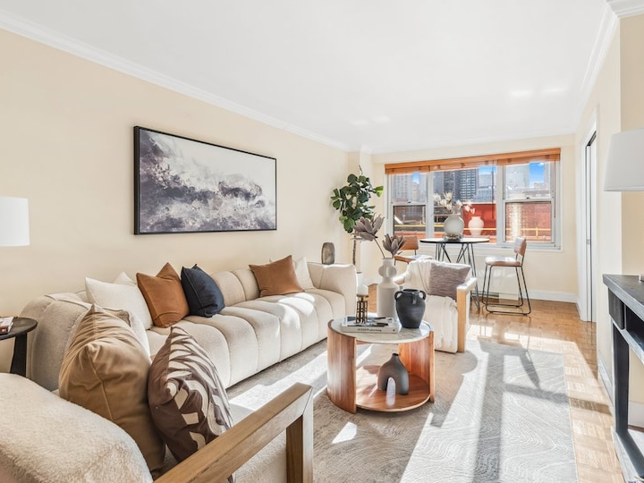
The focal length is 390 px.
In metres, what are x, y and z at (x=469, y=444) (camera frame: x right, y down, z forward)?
(0.79, 1.08, 2.15)

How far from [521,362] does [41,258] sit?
147 inches

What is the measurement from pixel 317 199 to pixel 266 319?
9.68ft

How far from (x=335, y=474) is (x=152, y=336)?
4.67 feet

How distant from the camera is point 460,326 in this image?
11.7 feet

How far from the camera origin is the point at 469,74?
3.39 m

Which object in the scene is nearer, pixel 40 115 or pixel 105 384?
pixel 105 384

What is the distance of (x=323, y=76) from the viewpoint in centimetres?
342

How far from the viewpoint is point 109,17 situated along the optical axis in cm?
241

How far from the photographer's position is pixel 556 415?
2.46 meters

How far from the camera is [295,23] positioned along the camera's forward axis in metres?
2.49

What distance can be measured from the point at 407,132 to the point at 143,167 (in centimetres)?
383

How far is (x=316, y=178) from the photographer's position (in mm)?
5710

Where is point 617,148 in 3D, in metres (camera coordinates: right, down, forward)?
(1.37, -0.44, 1.79)

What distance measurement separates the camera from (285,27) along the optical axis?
8.32 feet

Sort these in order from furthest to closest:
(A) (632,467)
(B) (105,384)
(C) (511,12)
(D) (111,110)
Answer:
(D) (111,110), (C) (511,12), (A) (632,467), (B) (105,384)

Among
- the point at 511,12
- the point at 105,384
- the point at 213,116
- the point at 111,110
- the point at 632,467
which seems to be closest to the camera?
the point at 105,384

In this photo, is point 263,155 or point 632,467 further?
point 263,155

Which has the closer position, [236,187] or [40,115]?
[40,115]

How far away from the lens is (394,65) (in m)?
3.19

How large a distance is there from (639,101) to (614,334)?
134 centimetres

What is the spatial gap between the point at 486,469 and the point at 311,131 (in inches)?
176

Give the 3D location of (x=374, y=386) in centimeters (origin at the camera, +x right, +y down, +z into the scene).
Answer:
(36, 101, 279)
